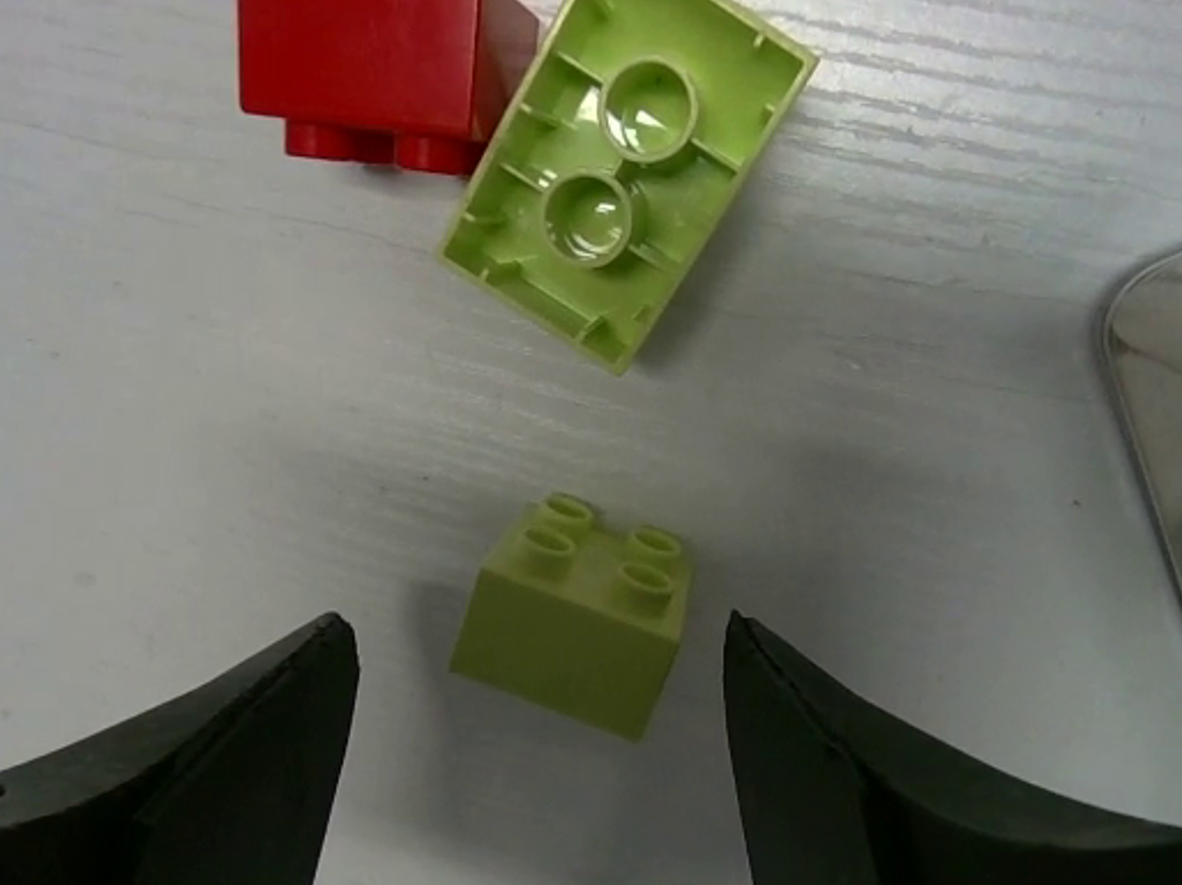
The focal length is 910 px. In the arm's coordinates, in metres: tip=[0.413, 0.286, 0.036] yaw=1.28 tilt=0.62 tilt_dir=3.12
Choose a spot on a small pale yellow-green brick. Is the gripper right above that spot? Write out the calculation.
Small pale yellow-green brick: pixel (572, 621)
Where the gripper would land: (538, 639)
Offset right in the image ≈ 0.009 m
Offset up in the image ≈ 0.010 m
Image right, in the arm's axes = (cos(yaw), sin(yaw)) = (cos(1.28), sin(1.28)) = (0.287, 0.958)
Image up, in the arm's axes = (-sin(yaw), cos(yaw)) = (-0.958, 0.287)
Move = offset right × image right + offset up × image up = 0.009 × (0.287, 0.958) + 0.010 × (-0.958, 0.287) = (-0.007, 0.011) m
Target = tip + move = (0.413, 0.286) + (-0.007, 0.011) = (0.406, 0.297) m
Length of the move = √((-0.007)² + 0.011²) = 0.013 m
Lined up (within 0.02 m)? 0.013 < 0.02, so yes
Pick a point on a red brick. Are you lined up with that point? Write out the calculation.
Red brick: pixel (381, 67)
Where the gripper would land: (538, 639)
Offset right in the image ≈ -0.015 m
Offset up in the image ≈ 0.083 m
Image right, in the arm's axes = (cos(yaw), sin(yaw)) = (cos(1.28), sin(1.28)) = (0.287, 0.958)
Image up, in the arm's axes = (-sin(yaw), cos(yaw)) = (-0.958, 0.287)
Move = offset right × image right + offset up × image up = -0.015 × (0.287, 0.958) + 0.083 × (-0.958, 0.287) = (-0.084, 0.009) m
Target = tip + move = (0.413, 0.286) + (-0.084, 0.009) = (0.329, 0.295) m
Length of the move = √((-0.084)² + 0.009²) = 0.084 m
Lined up (within 0.02 m)? 0.084 ≥ 0.02, so no
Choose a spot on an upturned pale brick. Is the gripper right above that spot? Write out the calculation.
Upturned pale brick: pixel (627, 157)
Where the gripper would land: (538, 639)
Offset right in the image ≈ 0.015 m
Offset up in the image ≈ 0.073 m
Image right, in the arm's axes = (cos(yaw), sin(yaw)) = (cos(1.28), sin(1.28)) = (0.287, 0.958)
Image up, in the arm's axes = (-sin(yaw), cos(yaw)) = (-0.958, 0.287)
Move = offset right × image right + offset up × image up = 0.015 × (0.287, 0.958) + 0.073 × (-0.958, 0.287) = (-0.066, 0.035) m
Target = tip + move = (0.413, 0.286) + (-0.066, 0.035) = (0.347, 0.321) m
Length of the move = √((-0.066)² + 0.035²) = 0.075 m
Lined up (within 0.02 m)? 0.075 ≥ 0.02, so no
